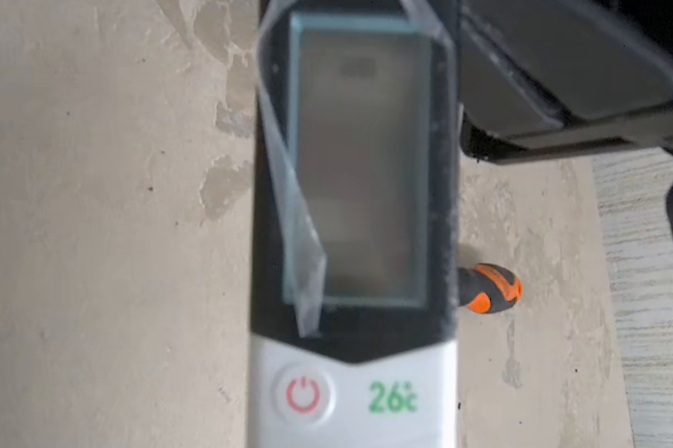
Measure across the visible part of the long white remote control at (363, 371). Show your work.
True span ~ 2.6 cm
Opposite edges: (250, 370), (455, 373)
Span in the image = sqrt((455 - 250)**2 + (373 - 370)**2) = 205 px
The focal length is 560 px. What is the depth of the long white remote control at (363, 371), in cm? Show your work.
Depth = focal length * true span / span in the image = 560 * 2.6 / 205 = 7.1 cm
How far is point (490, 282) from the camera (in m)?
0.290
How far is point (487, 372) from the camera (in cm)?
32.9
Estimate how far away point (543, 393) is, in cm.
40.3
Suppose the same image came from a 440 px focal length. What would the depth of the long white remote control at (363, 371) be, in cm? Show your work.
Depth = focal length * true span / span in the image = 440 * 2.6 / 205 = 5.6 cm
